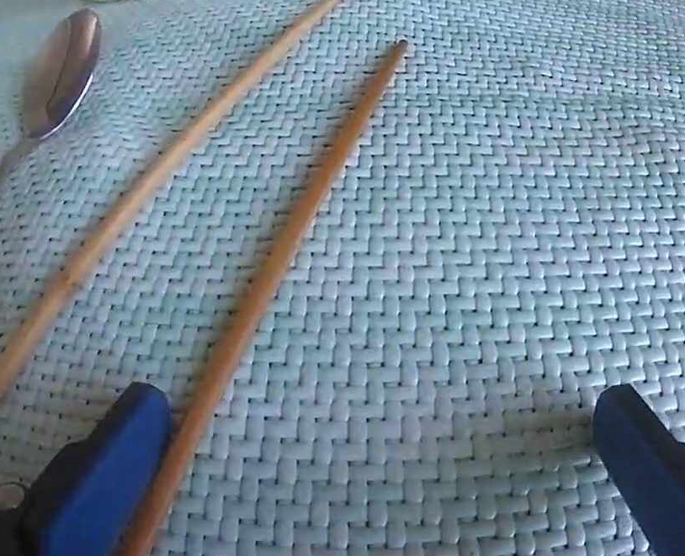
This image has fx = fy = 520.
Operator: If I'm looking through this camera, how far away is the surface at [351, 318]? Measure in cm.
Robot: 13.2 centimetres, roughly.
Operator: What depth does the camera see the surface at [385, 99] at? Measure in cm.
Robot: It's 18.0 centimetres away.
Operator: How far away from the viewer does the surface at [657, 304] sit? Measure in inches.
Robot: The camera is 5.0 inches from the surface at [657, 304].
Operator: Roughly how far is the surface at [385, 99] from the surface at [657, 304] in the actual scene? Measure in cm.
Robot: 11.7 centimetres
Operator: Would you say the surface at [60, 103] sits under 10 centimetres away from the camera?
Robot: no
